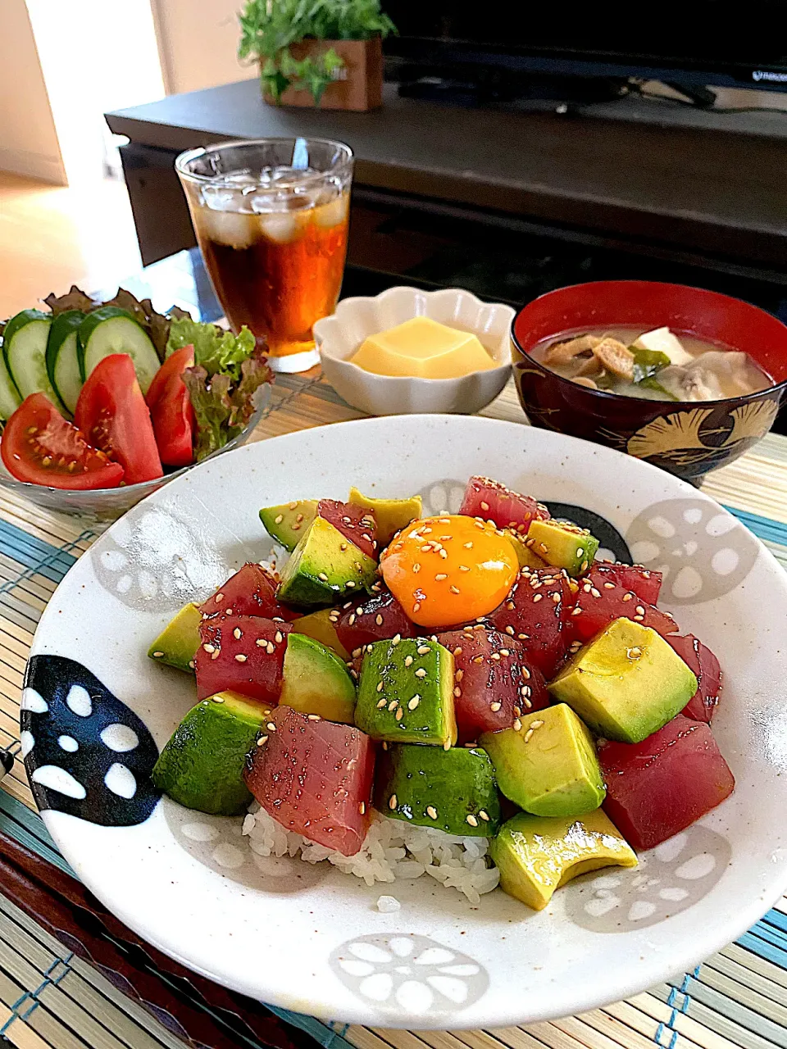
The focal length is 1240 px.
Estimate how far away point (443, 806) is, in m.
0.33
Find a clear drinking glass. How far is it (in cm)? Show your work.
Pixel: (272, 235)
Edge pixels: (257, 141), (295, 370)
Size in pixels = sqrt((295 - 257)**2 + (370 - 141)**2) = 232 px
Physical size ~ 9.7 cm
Distance from the camera = focal length * physical size / size in pixels = 1240 * 9.7 / 232 = 51.8 cm
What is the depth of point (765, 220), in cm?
62.2
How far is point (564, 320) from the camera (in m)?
0.48
